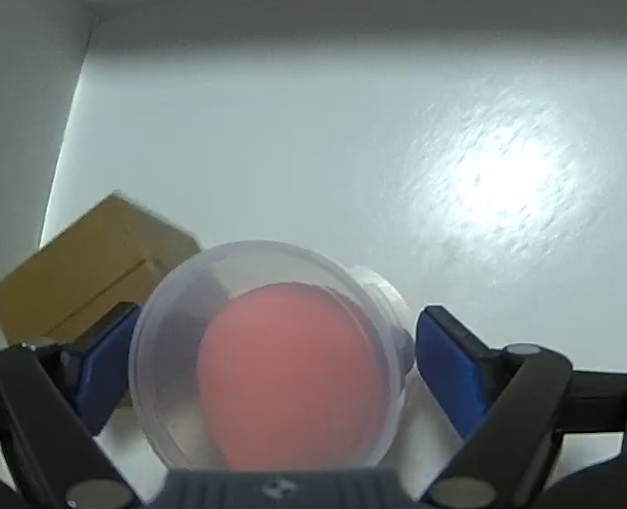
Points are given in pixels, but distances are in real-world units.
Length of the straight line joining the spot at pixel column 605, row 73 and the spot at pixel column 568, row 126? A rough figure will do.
0.03 metres

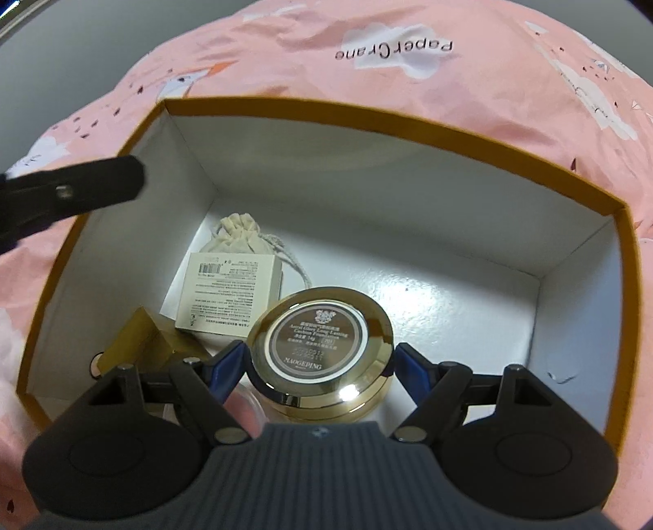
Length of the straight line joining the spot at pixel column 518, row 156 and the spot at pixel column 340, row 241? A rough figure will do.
0.14 metres

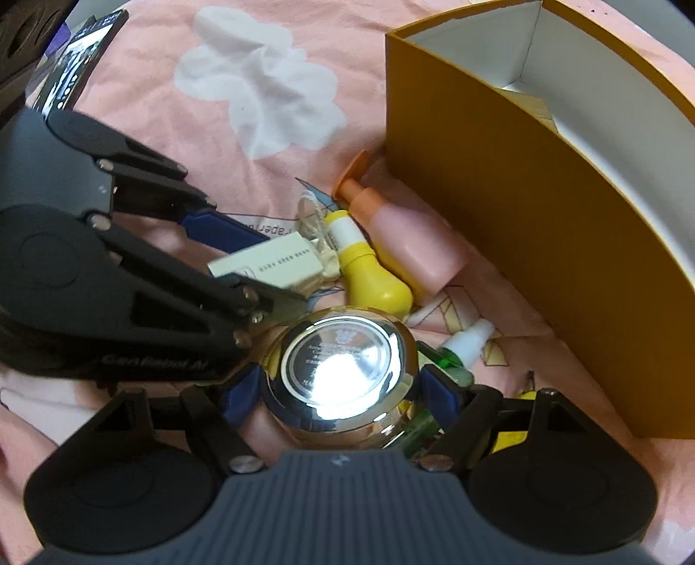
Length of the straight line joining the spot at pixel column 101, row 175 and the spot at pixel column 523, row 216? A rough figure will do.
0.19 metres

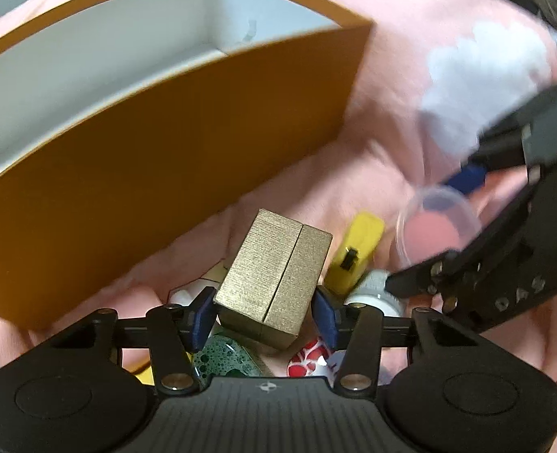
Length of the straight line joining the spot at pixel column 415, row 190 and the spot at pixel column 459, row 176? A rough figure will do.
0.05 metres

